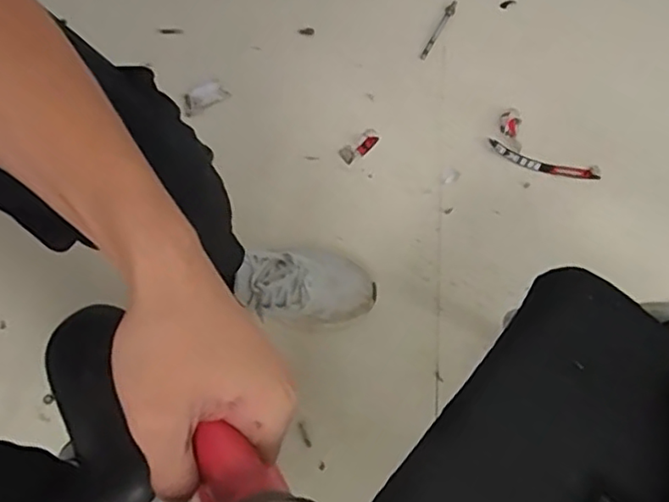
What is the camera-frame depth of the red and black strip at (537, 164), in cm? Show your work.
Edge pixels: (490, 148), (599, 180)
True span across the view ≈ 17.0 cm
Apparent span = √((599 − 490)² + (180 − 148)²) = 114 px
Focal length ≈ 620 px
Distance from the camera = focal length × true span ÷ apparent span = 620 × 17.0 ÷ 114 = 92.5 cm
